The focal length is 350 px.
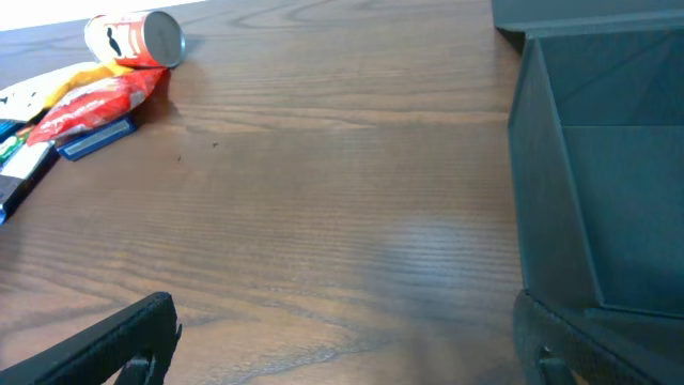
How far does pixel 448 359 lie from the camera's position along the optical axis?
0.189m

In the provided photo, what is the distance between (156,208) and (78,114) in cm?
13.5

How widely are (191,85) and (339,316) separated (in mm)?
351

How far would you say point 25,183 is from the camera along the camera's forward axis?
35.8 cm

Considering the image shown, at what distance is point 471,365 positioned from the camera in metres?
0.185

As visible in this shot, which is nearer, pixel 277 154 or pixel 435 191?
pixel 435 191

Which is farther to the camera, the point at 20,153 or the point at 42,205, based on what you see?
the point at 20,153

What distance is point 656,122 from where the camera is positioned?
9.84 inches

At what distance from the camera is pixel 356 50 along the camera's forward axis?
404 mm

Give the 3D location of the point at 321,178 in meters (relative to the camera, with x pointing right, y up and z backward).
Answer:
(-0.015, 0.011, -0.291)

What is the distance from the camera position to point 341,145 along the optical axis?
0.310 m

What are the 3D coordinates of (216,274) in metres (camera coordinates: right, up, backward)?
(-0.089, -0.061, -0.252)

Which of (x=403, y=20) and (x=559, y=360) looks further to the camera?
(x=403, y=20)

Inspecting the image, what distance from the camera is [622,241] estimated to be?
0.683 feet

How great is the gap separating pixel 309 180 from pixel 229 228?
75mm

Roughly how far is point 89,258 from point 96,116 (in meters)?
0.151

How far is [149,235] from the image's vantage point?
28.8 cm
